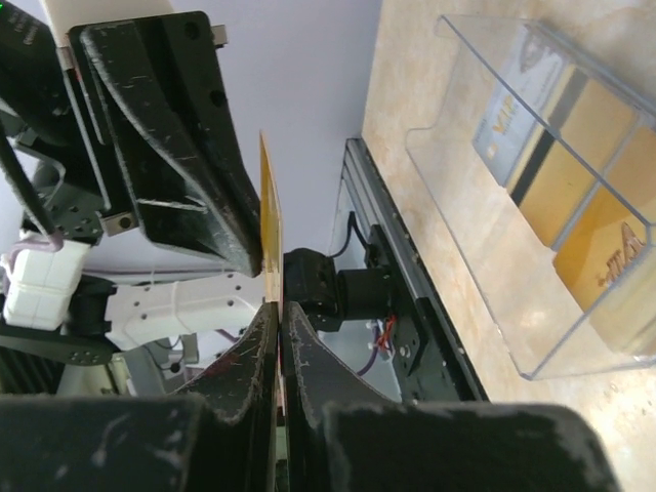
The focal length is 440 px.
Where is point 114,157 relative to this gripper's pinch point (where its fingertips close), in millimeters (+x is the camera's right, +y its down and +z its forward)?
(-92, -66, 66)

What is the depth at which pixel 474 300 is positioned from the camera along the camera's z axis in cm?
37.3

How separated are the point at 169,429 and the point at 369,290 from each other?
49.7 cm

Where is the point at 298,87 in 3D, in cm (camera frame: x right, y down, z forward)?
(-4.7, -24.8, 69.3)

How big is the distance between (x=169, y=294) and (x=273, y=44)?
395 millimetres

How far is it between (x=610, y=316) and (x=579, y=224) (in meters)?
0.048

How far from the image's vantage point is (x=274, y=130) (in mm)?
731

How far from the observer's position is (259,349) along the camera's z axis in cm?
9.9

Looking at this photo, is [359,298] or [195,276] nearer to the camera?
[359,298]

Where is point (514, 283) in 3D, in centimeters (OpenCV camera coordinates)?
(12.9, 2.6, 31.8)

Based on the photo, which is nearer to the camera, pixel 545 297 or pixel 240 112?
pixel 545 297

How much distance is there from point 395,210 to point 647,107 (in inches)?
14.32

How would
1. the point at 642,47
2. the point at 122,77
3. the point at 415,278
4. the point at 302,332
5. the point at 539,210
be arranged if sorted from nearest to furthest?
the point at 302,332
the point at 122,77
the point at 642,47
the point at 539,210
the point at 415,278

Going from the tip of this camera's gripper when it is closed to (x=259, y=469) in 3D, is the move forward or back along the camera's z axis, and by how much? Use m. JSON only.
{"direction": "back", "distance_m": 0.094}

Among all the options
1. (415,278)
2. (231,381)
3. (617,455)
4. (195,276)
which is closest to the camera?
(231,381)

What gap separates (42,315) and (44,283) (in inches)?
2.10

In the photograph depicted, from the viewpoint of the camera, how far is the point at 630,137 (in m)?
0.215

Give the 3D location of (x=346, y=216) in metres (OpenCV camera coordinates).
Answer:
(0.031, -0.051, 0.782)

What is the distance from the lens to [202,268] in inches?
33.12

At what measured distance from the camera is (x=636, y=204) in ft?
0.688

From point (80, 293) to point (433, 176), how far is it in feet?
1.319

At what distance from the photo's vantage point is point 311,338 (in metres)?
0.108

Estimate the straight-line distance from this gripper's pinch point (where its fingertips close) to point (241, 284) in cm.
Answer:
35.9

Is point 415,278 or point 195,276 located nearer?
point 415,278

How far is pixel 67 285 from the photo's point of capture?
39.4 cm

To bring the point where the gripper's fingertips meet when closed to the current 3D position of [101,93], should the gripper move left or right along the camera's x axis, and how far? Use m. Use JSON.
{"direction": "left", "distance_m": 0.082}

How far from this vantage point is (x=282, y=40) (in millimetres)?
642
